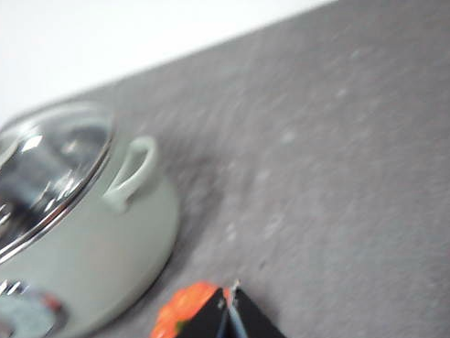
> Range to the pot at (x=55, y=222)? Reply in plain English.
The range from the camera to the pot at (x=55, y=222) is 32.1 centimetres.
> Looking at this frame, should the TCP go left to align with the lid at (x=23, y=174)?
Yes.
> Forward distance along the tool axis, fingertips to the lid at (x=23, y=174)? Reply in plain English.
Looking down the gripper's axis, the fingertips are behind the lid at (x=23, y=174) by 28.8 centimetres.
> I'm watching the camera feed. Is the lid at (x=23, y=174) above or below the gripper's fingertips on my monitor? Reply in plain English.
In the shot, the lid at (x=23, y=174) is above the gripper's fingertips.
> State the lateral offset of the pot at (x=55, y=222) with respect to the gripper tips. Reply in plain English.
Lining my fingers up with the pot at (x=55, y=222) takes a sideways move of 13.4 centimetres to the left.
